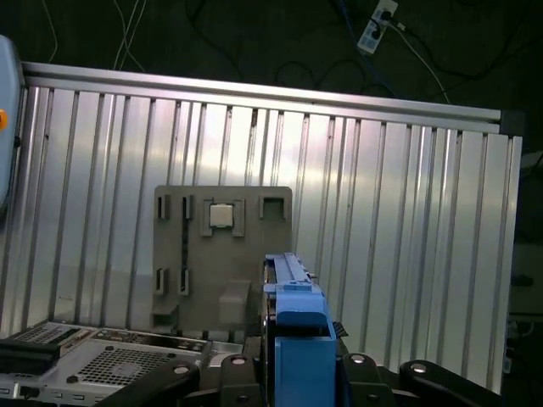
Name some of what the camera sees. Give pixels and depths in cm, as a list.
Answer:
- small square chip (221, 216): 49.4 cm
- disk (288, 289): 14.0 cm
- grey fixture plate (222, 255): 50.4 cm

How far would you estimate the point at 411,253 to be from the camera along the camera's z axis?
1.691 ft

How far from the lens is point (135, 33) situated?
4.522 feet

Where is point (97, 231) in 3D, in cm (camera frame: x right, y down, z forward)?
(-26.4, 3.6, 51.3)

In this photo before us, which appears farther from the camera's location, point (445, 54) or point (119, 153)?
point (445, 54)

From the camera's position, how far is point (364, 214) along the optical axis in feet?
1.693

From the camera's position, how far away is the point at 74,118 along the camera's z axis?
522mm

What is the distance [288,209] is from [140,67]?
1.185m

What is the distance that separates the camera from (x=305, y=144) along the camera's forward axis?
0.520 m

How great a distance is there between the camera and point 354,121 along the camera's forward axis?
520 mm

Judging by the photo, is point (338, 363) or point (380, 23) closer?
point (338, 363)

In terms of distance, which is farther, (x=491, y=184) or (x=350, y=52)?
(x=350, y=52)

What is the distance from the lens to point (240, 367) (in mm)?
110

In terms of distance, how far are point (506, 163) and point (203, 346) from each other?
1.763 ft

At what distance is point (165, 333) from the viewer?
500 millimetres

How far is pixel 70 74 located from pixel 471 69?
1.471 m

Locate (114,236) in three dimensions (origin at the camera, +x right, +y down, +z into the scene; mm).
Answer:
(-238, 44, 513)

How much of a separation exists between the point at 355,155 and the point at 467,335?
325 millimetres
